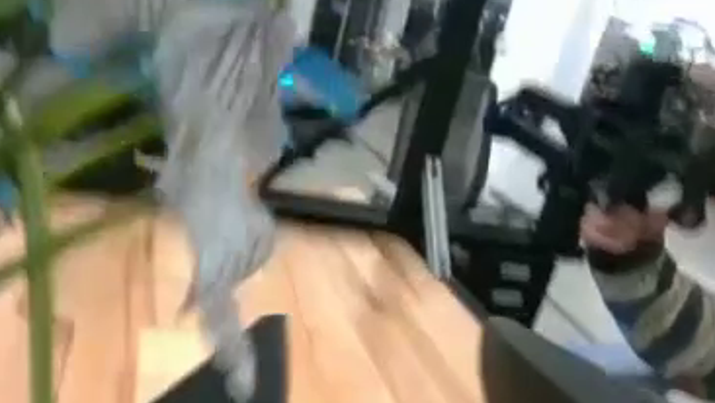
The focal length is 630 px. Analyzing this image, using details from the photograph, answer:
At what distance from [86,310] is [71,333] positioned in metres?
0.032

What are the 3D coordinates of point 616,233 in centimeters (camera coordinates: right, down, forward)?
(23.3, 3.0, 57.9)

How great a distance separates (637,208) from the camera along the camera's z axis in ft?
1.866

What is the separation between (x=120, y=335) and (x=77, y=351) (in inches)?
1.22

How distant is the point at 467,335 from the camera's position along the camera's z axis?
534 millimetres

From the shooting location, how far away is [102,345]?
0.379 meters

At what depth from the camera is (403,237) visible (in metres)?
0.788

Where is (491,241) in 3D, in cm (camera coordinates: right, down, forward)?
(16.9, 5.2, 81.0)

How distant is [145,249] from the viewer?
51.3 centimetres

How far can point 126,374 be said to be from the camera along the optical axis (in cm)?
36.0

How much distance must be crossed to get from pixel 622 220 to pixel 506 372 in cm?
52.7

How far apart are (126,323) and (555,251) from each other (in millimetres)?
606

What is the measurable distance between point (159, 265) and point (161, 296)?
4.7cm

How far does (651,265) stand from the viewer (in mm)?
583

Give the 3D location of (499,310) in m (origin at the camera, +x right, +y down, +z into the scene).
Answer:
(0.189, 0.146, 0.853)

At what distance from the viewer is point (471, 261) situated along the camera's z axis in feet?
2.659

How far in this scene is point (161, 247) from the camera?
524 millimetres
